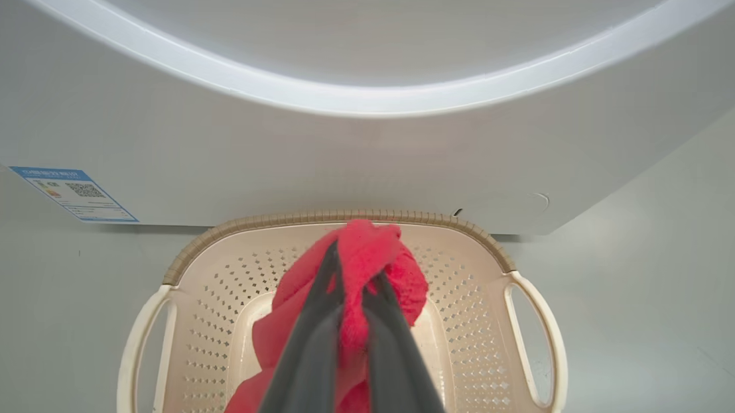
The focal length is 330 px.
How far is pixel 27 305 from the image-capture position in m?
0.310

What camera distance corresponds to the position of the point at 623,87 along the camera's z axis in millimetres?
219

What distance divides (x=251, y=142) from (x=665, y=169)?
68.4 centimetres

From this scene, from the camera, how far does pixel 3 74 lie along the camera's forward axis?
0.180 meters

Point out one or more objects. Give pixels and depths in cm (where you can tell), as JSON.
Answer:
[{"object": "red fabric", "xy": [365, 250]}, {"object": "blue sticker", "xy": [76, 193], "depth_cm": 30.0}, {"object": "basket", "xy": [331, 217], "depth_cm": 27.4}]

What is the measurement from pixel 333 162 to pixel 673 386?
49.1cm

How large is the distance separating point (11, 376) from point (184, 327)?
211 mm

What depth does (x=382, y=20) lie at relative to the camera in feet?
0.627

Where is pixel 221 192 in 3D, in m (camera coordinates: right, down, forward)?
(-0.140, -0.013, 0.309)

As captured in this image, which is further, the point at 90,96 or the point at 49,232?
the point at 49,232

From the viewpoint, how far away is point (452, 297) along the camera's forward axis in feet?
1.059

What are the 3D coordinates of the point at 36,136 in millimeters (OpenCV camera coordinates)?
(-249, -53, 229)

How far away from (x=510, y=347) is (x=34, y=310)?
1.518ft

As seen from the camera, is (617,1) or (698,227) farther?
(698,227)

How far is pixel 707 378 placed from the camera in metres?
0.389

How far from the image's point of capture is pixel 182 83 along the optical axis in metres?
0.198

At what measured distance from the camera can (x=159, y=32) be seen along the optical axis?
177mm

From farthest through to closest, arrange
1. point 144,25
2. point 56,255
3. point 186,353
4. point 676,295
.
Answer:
point 676,295 → point 56,255 → point 186,353 → point 144,25
